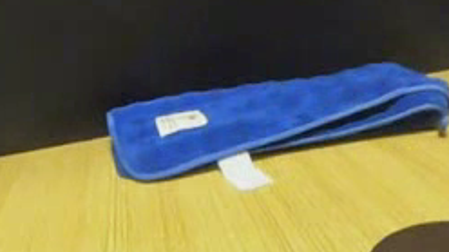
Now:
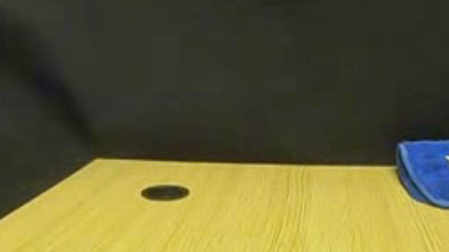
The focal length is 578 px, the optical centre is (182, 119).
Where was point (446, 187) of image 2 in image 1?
[148, 157]
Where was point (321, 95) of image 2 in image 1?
[3, 80]
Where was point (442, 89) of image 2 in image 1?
[134, 49]
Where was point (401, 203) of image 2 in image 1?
[102, 185]
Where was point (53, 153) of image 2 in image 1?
out of view
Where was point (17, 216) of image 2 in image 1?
out of view
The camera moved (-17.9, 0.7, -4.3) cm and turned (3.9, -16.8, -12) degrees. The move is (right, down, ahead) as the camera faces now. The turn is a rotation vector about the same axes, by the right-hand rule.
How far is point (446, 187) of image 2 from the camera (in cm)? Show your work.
In image 1: (148, 157)
Lens distortion: too large to triangulate
Estimated depth ≈ 61.6 cm
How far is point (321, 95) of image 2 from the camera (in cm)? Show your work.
In image 1: (3, 80)
Lens distortion: too large to triangulate
Estimated depth ≈ 72.3 cm
